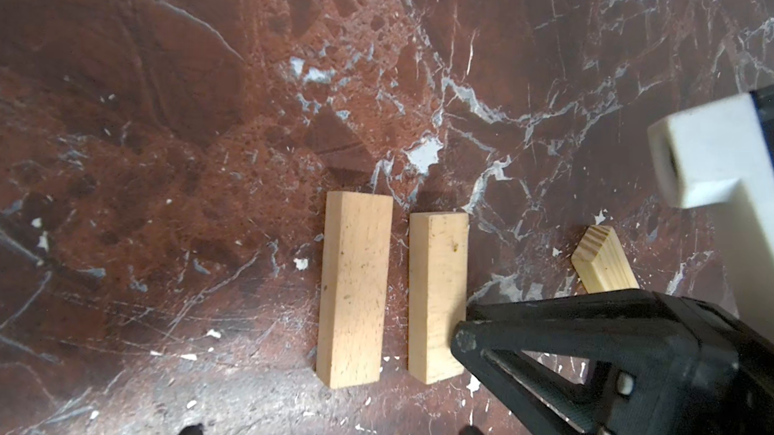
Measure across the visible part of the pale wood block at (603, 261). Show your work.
Real span ≈ 3.5 cm
Endpoints: (577, 273), (624, 253)
Span in the image = sqrt((624 - 577)^2 + (273 - 253)^2) = 51 px
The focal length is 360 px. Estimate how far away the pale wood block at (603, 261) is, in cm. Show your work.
Distance from the camera = focal length * real span / span in the image = 360 * 3.5 / 51 = 24.7 cm
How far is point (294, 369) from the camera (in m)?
0.155
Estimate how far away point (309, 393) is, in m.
0.159
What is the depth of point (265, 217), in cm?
14.2
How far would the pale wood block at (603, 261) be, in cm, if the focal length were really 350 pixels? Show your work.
Distance from the camera = focal length * real span / span in the image = 350 * 3.5 / 51 = 24.0 cm
